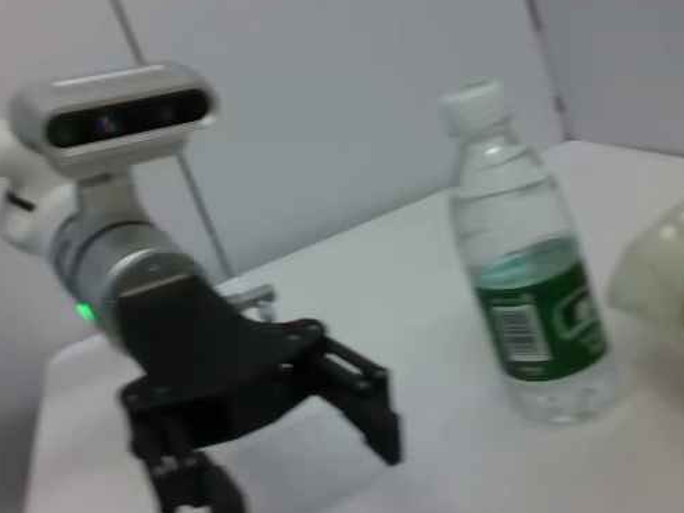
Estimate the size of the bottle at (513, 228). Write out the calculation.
Real size ≈ 17.9 cm
Opposite edges: (472, 84), (569, 422)
Apparent size = √((569 − 472)² + (422 − 84)²) = 352 px
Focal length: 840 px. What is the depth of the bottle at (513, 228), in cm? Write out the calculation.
Distance from the camera = focal length × real size / apparent size = 840 × 17.9 / 352 = 42.7 cm
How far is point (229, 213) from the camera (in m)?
0.872
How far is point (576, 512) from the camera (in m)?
0.373
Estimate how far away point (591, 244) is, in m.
0.644
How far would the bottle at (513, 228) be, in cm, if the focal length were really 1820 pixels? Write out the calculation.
Distance from the camera = focal length × real size / apparent size = 1820 × 17.9 / 352 = 92.6 cm
